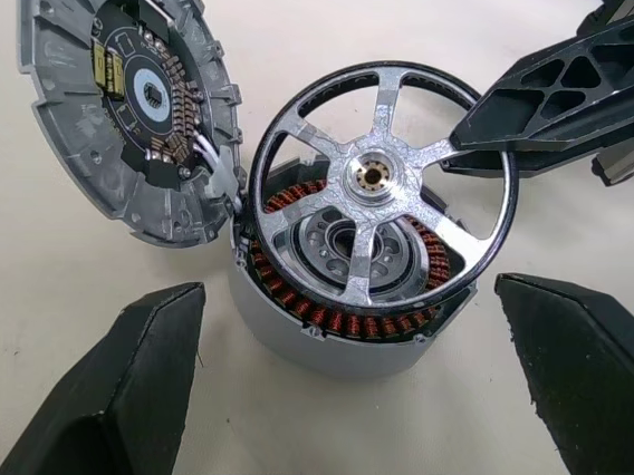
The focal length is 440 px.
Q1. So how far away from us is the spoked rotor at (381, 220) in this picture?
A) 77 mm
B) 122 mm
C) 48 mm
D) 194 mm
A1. B) 122 mm

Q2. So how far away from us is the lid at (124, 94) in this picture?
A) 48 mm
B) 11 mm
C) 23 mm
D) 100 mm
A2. D) 100 mm

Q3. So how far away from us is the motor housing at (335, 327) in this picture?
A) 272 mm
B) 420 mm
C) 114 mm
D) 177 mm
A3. C) 114 mm

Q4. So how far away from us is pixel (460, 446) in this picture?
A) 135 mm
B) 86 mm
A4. A) 135 mm

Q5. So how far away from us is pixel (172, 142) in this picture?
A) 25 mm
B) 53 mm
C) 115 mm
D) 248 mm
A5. C) 115 mm

